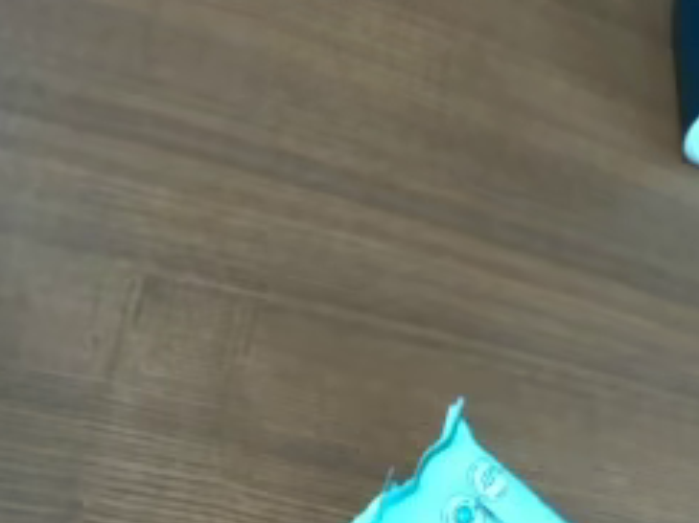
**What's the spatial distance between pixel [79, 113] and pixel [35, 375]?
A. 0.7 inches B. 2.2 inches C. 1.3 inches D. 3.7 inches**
D

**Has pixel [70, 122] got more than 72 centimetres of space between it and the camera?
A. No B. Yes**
A

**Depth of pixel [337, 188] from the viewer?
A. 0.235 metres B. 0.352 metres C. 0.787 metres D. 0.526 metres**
B

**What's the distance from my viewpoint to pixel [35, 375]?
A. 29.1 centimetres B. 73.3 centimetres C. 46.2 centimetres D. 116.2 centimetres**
A

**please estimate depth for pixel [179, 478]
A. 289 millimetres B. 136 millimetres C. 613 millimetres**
A

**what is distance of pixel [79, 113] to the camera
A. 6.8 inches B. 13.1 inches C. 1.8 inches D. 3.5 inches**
B

